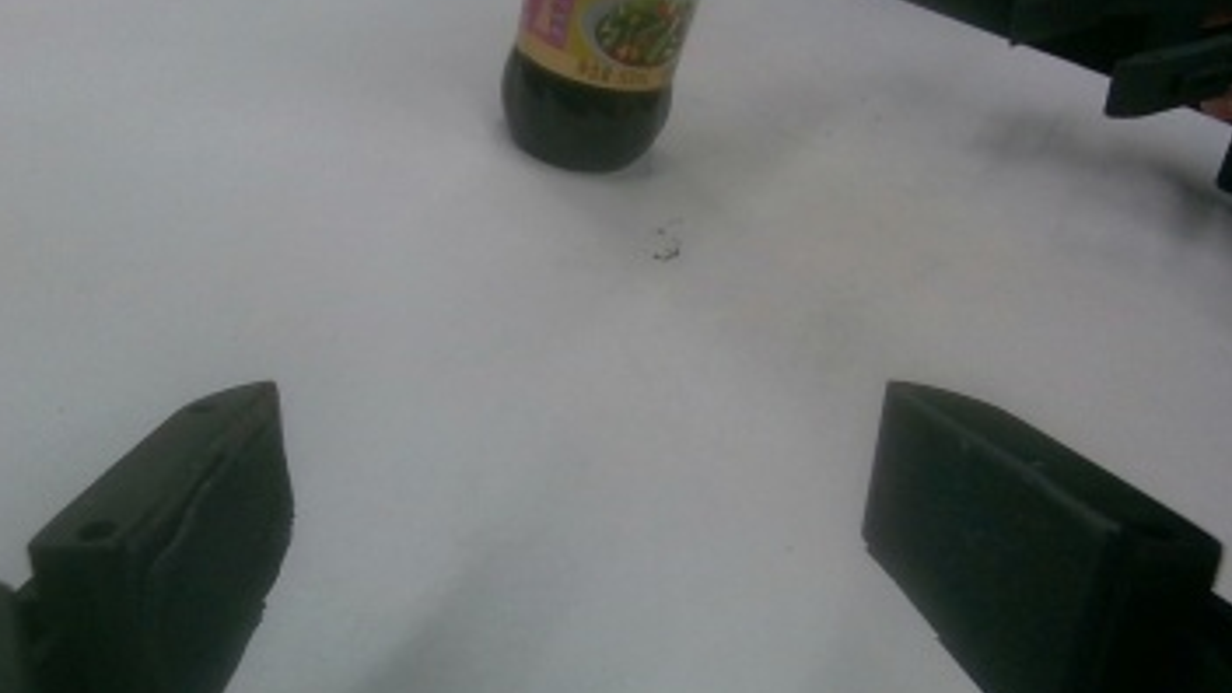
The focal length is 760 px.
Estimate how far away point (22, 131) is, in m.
0.25
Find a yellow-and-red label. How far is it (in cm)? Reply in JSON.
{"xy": [610, 5], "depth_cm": 24.4}
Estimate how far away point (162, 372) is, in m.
0.19
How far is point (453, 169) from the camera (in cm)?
27.7
